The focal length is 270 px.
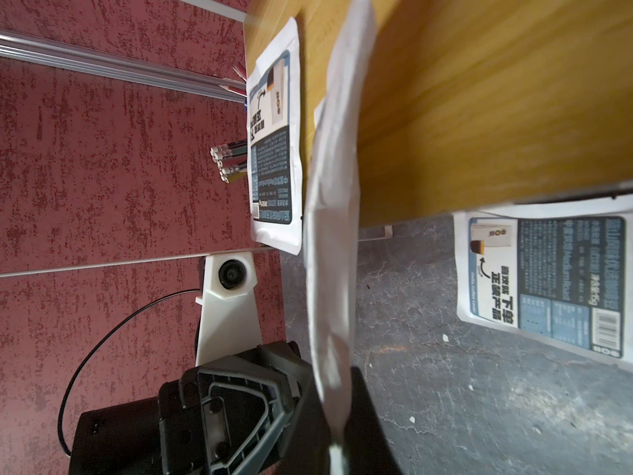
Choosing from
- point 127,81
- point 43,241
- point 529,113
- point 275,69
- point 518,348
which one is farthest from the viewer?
point 127,81

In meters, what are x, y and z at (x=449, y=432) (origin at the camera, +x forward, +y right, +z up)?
(0.265, 0.136, -0.184)

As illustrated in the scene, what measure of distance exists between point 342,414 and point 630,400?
0.21 meters

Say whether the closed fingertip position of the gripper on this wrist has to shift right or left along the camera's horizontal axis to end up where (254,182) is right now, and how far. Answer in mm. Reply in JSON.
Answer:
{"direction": "left", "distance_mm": 58}

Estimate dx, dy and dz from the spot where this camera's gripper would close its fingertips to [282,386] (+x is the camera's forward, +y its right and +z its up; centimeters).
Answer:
(3.4, -2.3, -1.7)

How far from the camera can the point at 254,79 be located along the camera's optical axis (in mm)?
210

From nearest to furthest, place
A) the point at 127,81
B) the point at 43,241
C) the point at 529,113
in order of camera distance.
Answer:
the point at 529,113 < the point at 43,241 < the point at 127,81

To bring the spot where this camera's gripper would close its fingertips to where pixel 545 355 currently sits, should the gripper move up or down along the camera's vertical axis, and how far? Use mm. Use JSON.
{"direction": "down", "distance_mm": 33}

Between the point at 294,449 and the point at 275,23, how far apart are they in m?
0.21

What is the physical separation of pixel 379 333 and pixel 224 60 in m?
0.65

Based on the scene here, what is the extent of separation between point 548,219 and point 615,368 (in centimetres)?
9.3

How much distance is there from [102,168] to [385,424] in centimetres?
69.7

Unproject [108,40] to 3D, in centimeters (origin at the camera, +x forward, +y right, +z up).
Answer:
(55.2, -41.2, 36.6)

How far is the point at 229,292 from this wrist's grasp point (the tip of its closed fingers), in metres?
0.12

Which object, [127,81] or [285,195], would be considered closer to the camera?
[285,195]

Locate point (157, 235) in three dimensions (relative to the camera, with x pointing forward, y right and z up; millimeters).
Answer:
(626, -356, 4)

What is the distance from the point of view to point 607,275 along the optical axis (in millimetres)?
147

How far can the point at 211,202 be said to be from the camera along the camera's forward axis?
2.241 ft

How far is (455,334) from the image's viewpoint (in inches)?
9.93

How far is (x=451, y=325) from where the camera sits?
0.840 feet

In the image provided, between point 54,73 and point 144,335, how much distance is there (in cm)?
52.9

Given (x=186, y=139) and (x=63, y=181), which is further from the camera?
(x=186, y=139)

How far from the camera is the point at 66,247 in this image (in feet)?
1.82

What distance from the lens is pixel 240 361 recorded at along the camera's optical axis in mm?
170

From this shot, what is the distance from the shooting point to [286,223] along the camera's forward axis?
0.596 ft

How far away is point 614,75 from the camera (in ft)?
0.13

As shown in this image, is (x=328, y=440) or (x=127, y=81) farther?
(x=127, y=81)
